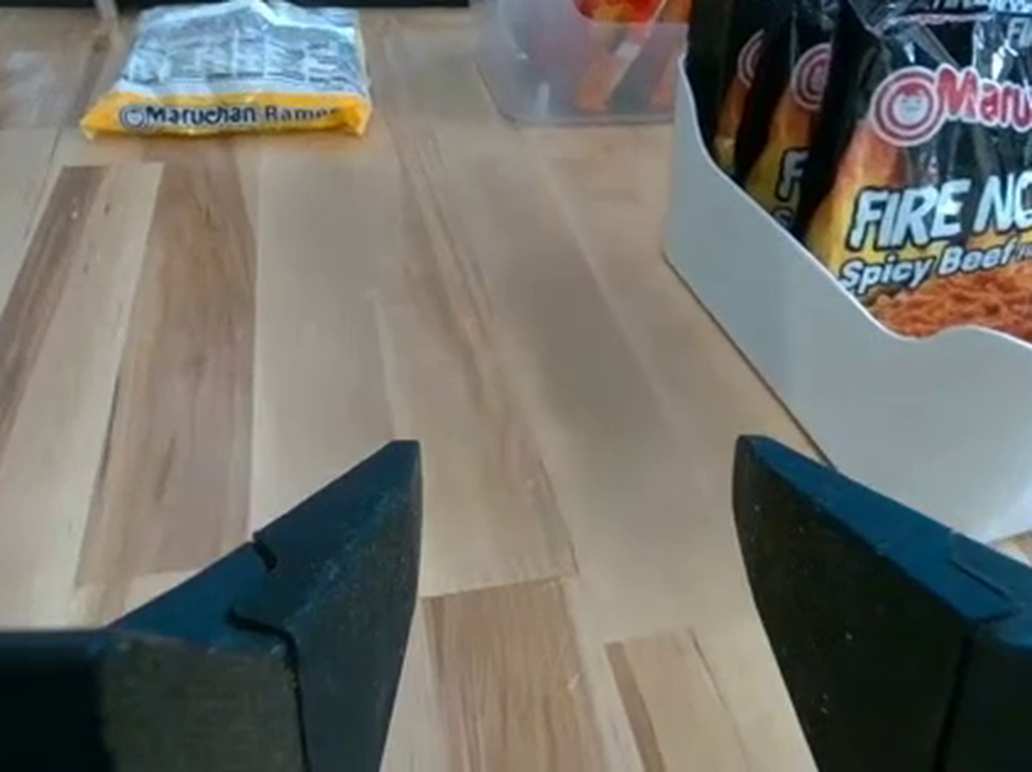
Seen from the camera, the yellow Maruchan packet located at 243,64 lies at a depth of 39.6 centimetres.
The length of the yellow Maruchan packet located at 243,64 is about 11.9 centimetres.
